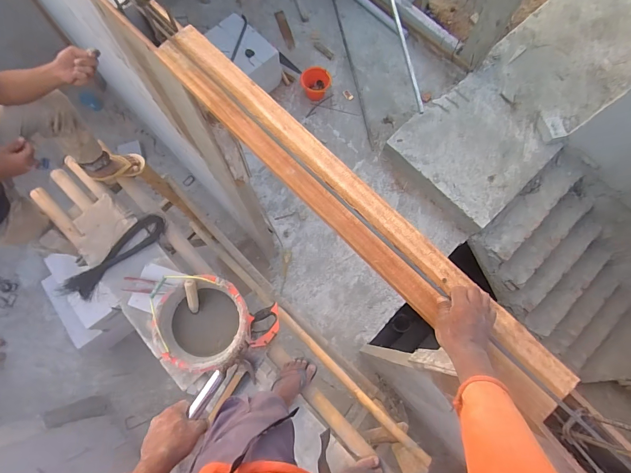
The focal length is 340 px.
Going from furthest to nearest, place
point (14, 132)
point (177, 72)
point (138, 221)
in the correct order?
1. point (138, 221)
2. point (14, 132)
3. point (177, 72)

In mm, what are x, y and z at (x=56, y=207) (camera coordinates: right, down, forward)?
(-1043, -117, 1373)

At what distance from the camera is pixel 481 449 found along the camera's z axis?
1.306 ft

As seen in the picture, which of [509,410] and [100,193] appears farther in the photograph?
[100,193]

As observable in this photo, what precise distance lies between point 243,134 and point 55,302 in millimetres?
2210

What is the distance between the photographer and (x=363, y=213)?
0.661 meters

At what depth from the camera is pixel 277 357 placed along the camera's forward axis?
4.090ft

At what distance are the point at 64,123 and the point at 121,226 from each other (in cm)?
40.6

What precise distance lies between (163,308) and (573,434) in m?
1.045

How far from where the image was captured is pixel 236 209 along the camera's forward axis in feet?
8.953

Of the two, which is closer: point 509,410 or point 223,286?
point 509,410

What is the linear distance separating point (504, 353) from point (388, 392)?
2.203 meters

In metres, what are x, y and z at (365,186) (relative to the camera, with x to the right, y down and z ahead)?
(0.100, -0.099, 0.680)

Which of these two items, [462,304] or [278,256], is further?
[278,256]

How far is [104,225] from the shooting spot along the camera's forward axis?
4.396 ft

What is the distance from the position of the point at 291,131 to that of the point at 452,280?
433 millimetres

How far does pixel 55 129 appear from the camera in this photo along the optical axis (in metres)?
1.064

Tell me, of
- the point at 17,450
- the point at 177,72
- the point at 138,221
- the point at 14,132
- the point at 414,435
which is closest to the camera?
the point at 177,72

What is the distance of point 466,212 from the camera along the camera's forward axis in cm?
273.8

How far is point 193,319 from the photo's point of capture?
1.143 meters

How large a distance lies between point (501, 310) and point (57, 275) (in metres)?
2.546

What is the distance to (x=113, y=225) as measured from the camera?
4.377 feet

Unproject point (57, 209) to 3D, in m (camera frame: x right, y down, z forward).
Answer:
(-1.038, -0.109, 1.371)
